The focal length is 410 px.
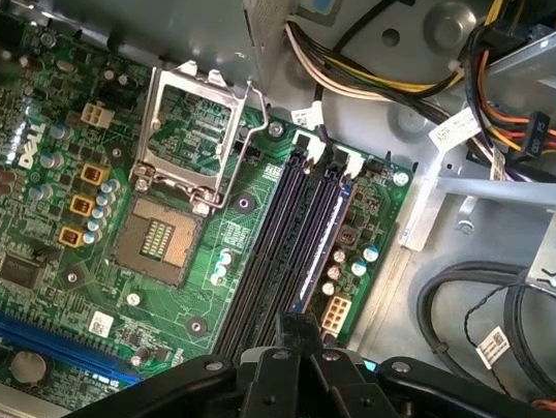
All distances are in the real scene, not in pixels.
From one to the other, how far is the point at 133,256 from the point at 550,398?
22.9 centimetres

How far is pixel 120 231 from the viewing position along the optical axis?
0.729ft

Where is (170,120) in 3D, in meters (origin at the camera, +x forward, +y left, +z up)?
(0.219, 0.059, 0.048)

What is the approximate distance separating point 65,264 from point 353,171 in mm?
167

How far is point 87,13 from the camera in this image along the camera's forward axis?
18.7 centimetres

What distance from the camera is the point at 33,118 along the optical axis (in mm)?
219

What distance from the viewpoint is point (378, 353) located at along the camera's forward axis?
0.247 metres

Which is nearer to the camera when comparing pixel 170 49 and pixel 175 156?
pixel 170 49

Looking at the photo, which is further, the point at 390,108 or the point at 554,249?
the point at 390,108

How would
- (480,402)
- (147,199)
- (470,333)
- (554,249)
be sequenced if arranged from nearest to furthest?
1. (480,402)
2. (554,249)
3. (147,199)
4. (470,333)

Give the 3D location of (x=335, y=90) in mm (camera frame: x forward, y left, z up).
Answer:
(217, -31, 63)

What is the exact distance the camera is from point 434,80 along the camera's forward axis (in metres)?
0.227

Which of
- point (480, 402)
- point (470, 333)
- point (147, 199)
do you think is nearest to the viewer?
point (480, 402)

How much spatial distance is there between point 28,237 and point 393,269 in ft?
0.686

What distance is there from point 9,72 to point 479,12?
10.13 inches

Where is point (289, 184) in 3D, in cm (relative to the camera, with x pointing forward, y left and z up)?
(21.6, -0.6, 1.3)

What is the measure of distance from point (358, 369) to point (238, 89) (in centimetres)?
13.7

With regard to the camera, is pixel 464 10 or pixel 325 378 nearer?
pixel 325 378

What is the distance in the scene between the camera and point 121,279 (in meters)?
0.228

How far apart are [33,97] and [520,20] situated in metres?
0.240

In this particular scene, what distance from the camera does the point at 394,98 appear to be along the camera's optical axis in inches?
8.51

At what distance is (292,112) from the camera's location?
0.226 m

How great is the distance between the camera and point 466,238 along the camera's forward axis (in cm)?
23.9
